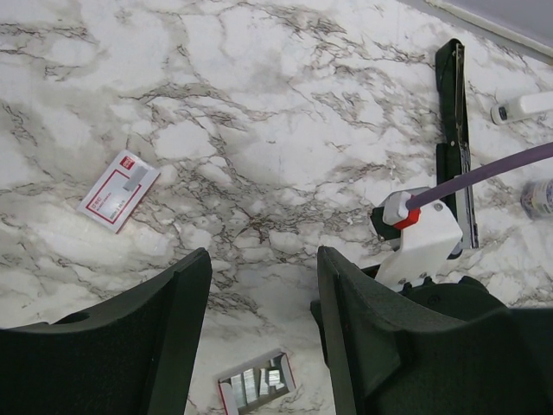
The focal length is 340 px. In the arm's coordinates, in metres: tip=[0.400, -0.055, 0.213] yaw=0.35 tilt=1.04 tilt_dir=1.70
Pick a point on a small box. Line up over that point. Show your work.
Small box: pixel (127, 179)
Where the gripper would land: (199, 255)
Gap right in the image ≈ -0.068 m
Gap up in the image ≈ 0.068 m
Image right, in the arm's axes = (cos(yaw), sin(yaw)) = (cos(0.35), sin(0.35)) = (0.939, 0.343)
Image up, in the arm's axes = (-sin(yaw), cos(yaw)) = (-0.343, 0.939)
Move = gap right × image right + gap up × image up = -0.068 × (0.939, 0.343) + 0.068 × (-0.343, 0.939) = (-0.087, 0.041) m
Target = tip + move = (0.400, -0.055) + (-0.087, 0.041) = (0.313, -0.014) m
Distance to move = √((-0.087)² + 0.041²) = 0.096 m
Already lined up (within 0.02 m)? 0.096 ≥ 0.02, so no
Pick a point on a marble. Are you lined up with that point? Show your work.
Marble: pixel (281, 114)
Where the gripper would land: (199, 255)
Gap right in the image ≈ 0.084 m
Gap up in the image ≈ 0.154 m
Image right, in the arm's axes = (cos(yaw), sin(yaw)) = (cos(0.35), sin(0.35)) = (0.939, 0.343)
Image up, in the arm's axes = (-sin(yaw), cos(yaw)) = (-0.343, 0.939)
Move = gap right × image right + gap up × image up = 0.084 × (0.939, 0.343) + 0.154 × (-0.343, 0.939) = (0.026, 0.173) m
Target = tip + move = (0.400, -0.055) + (0.026, 0.173) = (0.426, 0.118) m
Distance to move = √(0.026² + 0.173²) = 0.175 m
Lined up (within 0.02 m)? 0.175 ≥ 0.02, so no
